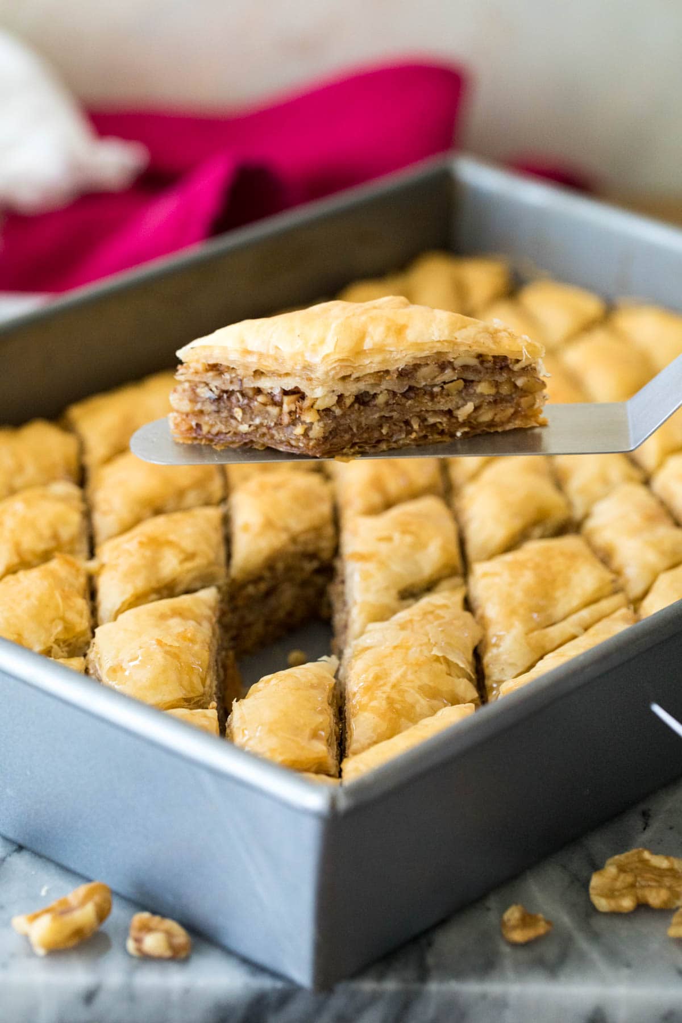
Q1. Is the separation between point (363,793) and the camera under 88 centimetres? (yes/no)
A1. yes

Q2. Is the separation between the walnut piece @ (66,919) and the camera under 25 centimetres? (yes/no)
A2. no

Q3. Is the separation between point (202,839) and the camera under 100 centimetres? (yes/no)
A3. yes

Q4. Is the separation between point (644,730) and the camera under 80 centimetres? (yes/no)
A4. yes

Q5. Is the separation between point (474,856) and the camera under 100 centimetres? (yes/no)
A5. yes

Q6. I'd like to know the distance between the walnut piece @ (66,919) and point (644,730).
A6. approximately 17.9 centimetres

